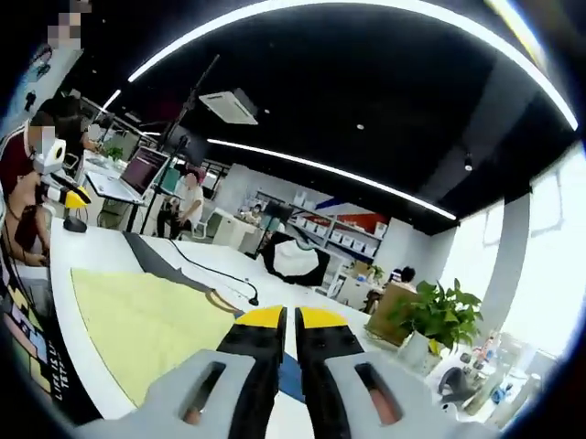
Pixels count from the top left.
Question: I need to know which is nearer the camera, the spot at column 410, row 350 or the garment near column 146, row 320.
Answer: The closer one is the garment near column 146, row 320.

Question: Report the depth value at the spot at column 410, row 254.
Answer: Approximately 4.49 m.

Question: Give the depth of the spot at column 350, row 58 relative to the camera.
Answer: 1.39 m from the camera.

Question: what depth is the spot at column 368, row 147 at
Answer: It's roughly 2.90 m from the lens.

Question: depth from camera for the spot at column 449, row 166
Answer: Looks like 2.06 m.

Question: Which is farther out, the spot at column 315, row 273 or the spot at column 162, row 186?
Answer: The spot at column 162, row 186.

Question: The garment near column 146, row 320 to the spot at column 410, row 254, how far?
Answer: Looks like 5.58 m.

